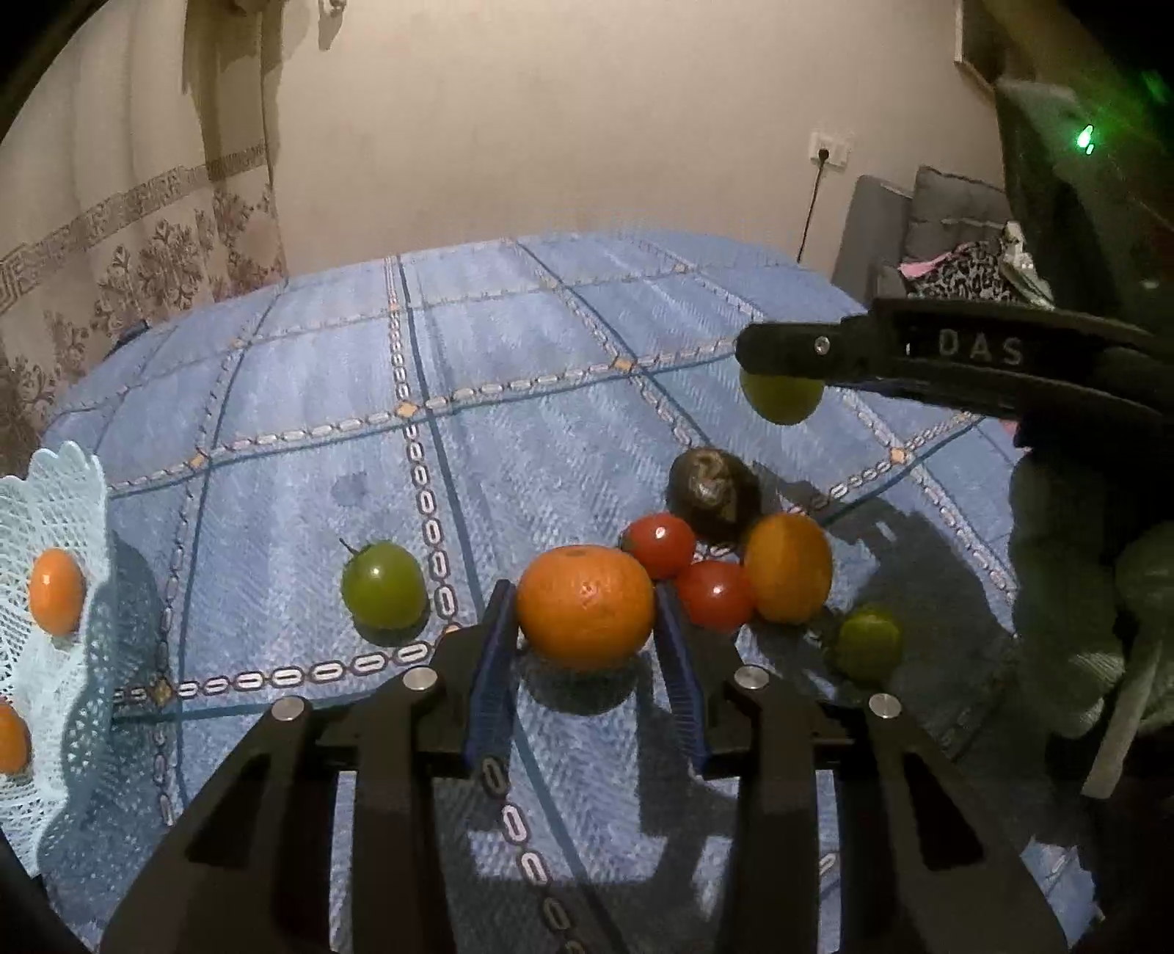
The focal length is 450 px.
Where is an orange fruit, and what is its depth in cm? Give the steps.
Pixel: (585, 601)
Edge pixels: (585, 544), (585, 671)
Size in the image = 671 - 544 = 127 px
Physical size ≈ 3.3 cm
Depth = focal length × physical size / size in the image = 450 × 3.3 / 127 = 11.7 cm
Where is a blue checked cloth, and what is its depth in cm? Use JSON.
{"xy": [486, 405], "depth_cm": 22.9}
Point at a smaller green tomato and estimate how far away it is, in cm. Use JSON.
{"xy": [780, 398], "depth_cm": 15.3}
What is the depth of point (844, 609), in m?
0.159
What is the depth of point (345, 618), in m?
0.142
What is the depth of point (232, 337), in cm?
26.4
